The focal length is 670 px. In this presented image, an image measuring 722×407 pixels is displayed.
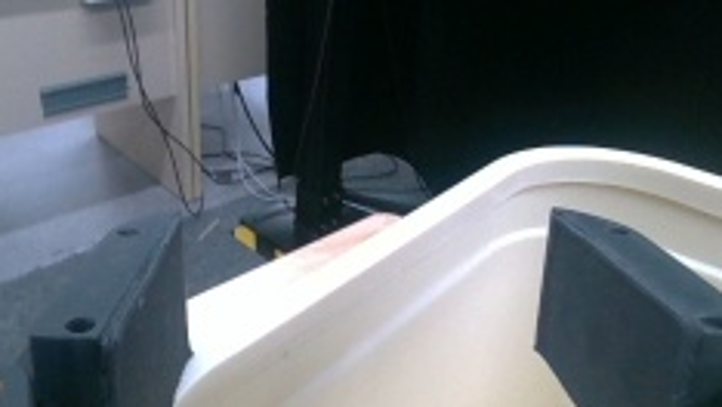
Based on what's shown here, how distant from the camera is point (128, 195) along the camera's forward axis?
5.801 feet

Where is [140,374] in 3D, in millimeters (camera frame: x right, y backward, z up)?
(-26, -75, -20)

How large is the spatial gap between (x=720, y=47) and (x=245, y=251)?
3.459 feet

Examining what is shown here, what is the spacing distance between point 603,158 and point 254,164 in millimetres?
1800

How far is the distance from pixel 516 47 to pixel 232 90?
83.0cm

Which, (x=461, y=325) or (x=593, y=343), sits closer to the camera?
(x=593, y=343)

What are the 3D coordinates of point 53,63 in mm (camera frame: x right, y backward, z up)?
(-652, -1371, 298)

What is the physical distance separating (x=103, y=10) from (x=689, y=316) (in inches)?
59.43

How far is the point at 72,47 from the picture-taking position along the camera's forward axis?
4.543 feet

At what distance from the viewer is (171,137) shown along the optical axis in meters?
1.668

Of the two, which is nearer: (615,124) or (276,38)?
(615,124)

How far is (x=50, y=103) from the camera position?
140.6 cm

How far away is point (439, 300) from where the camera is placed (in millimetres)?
171

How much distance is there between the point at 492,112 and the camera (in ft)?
4.624

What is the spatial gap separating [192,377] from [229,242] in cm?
158.7

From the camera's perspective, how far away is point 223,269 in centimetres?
154.6

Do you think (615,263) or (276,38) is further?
(276,38)

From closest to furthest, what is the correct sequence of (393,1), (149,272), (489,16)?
(149,272) → (489,16) → (393,1)

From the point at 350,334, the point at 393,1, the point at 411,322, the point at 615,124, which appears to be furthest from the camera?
the point at 393,1

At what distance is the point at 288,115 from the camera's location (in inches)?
60.76

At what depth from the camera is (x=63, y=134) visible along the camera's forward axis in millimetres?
2020

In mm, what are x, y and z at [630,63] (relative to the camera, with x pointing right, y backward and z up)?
(448, -1175, 234)

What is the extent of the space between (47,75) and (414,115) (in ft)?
2.670
